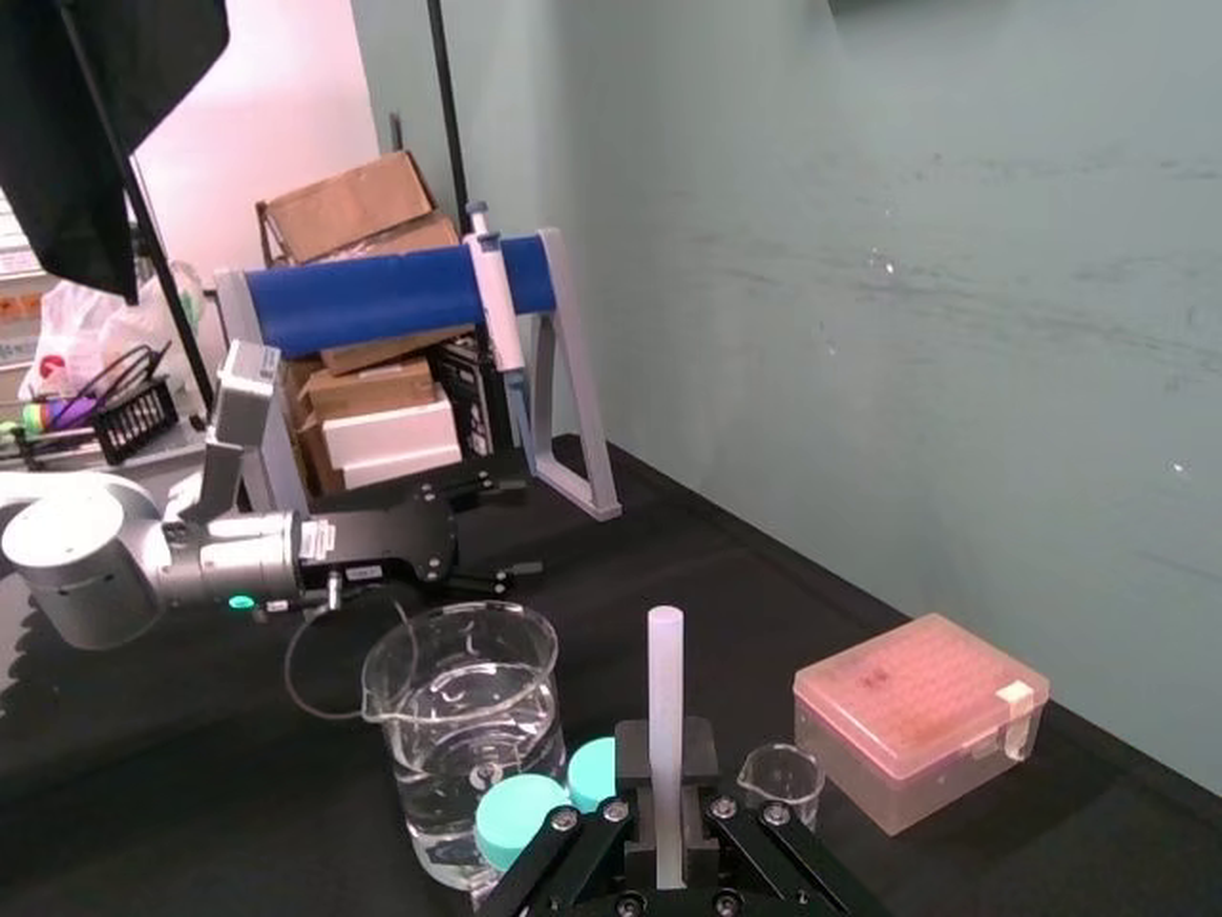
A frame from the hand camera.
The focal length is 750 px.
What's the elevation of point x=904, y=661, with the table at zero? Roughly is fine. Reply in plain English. Point x=904, y=661 is 53 mm above the table.
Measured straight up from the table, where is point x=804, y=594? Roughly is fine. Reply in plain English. Point x=804, y=594 is 0 mm above the table.
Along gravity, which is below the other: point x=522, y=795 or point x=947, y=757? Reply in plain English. The one that's lower is point x=947, y=757.
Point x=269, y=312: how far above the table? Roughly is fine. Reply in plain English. Point x=269, y=312 is 240 mm above the table.
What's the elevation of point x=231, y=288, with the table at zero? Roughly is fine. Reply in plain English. Point x=231, y=288 is 262 mm above the table.
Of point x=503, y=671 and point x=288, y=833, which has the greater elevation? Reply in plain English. The one that's higher is point x=503, y=671.
